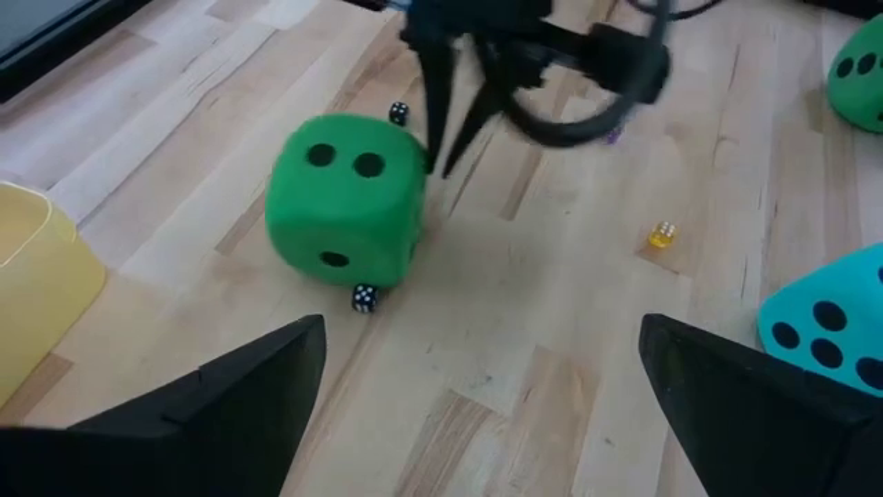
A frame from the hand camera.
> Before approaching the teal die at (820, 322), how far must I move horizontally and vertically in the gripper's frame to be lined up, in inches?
7.8 in to the right, 2.6 in down
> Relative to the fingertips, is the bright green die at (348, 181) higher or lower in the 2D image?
higher
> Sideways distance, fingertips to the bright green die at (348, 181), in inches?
2.4 in to the left
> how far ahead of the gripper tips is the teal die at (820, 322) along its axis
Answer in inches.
4.8 in
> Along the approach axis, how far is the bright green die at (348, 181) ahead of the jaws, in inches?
5.4 in
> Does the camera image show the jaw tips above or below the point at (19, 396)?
above
